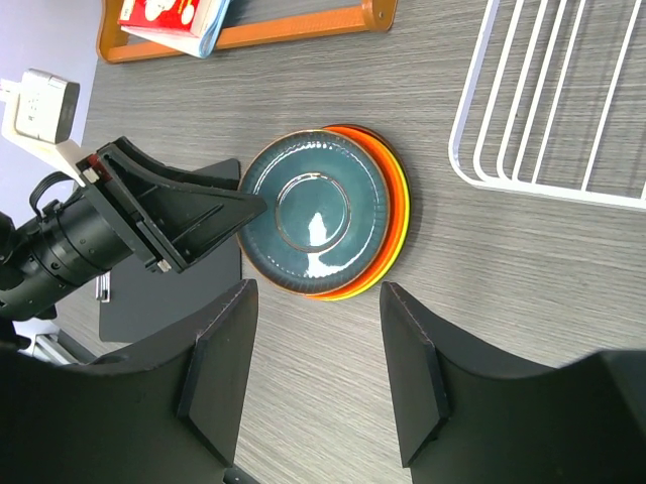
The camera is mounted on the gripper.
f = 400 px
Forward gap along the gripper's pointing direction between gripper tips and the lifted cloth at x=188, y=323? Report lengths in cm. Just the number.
not found

Locate a dish rack and estimate the distance from the camera (cm).
x=545, y=111, 28.1 cm

